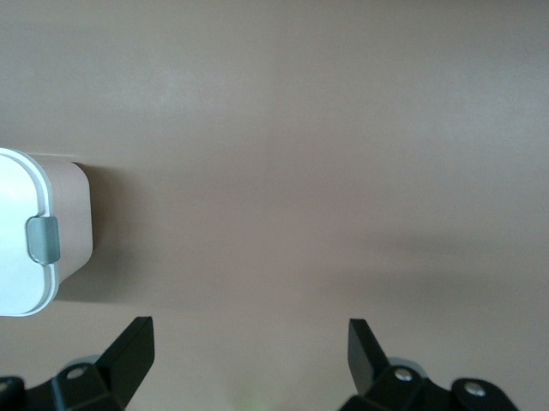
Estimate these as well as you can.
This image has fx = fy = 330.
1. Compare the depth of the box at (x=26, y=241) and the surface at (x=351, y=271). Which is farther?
surface at (x=351, y=271)
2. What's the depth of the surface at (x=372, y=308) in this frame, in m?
0.60
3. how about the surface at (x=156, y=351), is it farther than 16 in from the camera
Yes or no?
yes
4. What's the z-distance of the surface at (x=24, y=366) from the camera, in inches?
26
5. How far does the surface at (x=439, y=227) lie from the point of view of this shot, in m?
0.57
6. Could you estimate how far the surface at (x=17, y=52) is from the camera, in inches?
22
